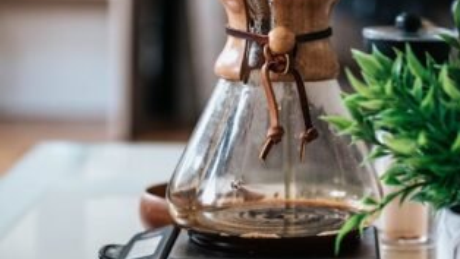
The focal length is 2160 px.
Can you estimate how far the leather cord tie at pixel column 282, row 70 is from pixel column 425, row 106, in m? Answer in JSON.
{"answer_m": 0.15}
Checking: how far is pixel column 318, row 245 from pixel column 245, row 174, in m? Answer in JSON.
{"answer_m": 0.07}
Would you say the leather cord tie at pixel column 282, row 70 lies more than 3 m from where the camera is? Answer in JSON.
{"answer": false}
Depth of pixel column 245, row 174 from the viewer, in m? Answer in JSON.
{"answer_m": 1.45}
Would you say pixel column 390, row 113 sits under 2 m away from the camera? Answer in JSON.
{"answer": true}
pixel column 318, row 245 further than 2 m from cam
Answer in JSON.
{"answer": false}
